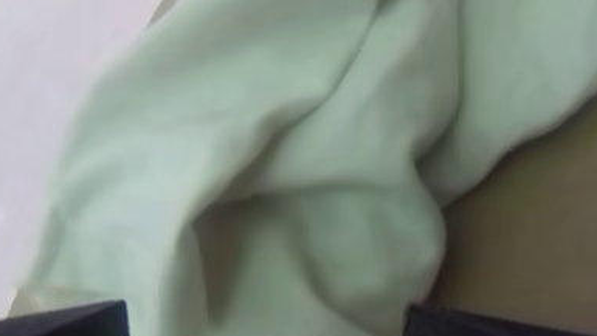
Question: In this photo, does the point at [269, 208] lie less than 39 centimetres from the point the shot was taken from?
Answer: Yes.

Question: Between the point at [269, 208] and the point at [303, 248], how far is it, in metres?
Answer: Looks like 0.016 metres.

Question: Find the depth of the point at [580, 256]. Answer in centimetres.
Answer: Depth: 14.4 centimetres.

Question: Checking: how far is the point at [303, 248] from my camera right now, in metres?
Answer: Looks like 0.162 metres.

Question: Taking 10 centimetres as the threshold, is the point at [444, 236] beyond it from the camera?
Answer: Yes.

